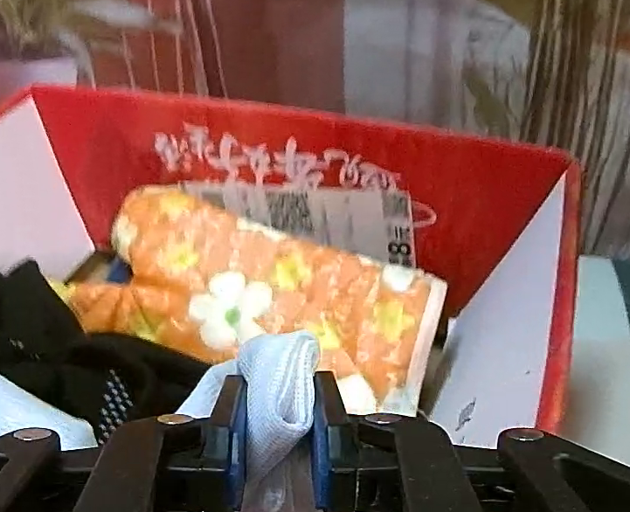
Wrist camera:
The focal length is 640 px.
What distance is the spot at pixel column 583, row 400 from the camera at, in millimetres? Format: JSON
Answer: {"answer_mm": 314}
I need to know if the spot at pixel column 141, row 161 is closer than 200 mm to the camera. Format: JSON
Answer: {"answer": false}
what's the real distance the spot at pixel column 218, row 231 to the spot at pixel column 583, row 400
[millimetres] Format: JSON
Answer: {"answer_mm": 204}
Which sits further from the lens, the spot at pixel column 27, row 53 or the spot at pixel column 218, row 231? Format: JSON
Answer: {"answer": "spot at pixel column 27, row 53"}
